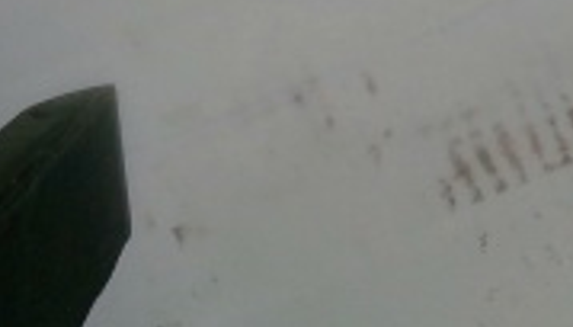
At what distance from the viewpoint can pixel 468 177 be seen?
0.306 m

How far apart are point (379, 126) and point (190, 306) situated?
113 mm

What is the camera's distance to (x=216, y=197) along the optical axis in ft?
1.003

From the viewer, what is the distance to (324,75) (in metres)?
0.298

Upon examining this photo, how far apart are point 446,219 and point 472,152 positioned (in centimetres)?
3.2

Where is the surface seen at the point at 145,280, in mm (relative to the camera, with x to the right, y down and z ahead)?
(-60, 49, 311)

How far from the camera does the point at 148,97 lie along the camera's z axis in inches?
11.75

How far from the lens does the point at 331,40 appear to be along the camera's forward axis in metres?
0.296

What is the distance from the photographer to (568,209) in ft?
1.016

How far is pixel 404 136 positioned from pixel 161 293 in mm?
125

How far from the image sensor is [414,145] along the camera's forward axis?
304mm

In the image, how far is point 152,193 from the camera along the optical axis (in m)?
0.305

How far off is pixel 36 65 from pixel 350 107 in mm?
133

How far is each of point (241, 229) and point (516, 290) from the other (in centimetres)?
12.6

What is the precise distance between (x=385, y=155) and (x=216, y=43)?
88 mm

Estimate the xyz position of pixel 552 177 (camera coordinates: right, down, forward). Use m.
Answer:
(0.119, 0.006, 0.307)

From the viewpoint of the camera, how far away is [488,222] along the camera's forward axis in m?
0.310

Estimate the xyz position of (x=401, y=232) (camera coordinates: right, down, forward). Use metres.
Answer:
(0.051, 0.030, 0.310)
